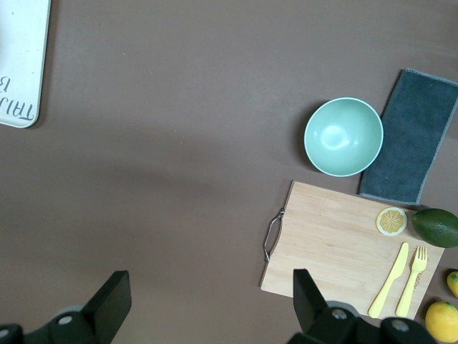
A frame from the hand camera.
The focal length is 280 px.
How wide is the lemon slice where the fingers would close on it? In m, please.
0.06
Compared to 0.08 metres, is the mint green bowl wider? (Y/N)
Y
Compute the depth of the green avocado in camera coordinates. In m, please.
0.47
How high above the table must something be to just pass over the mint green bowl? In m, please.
0.04
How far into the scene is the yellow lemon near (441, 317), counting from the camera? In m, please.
0.54
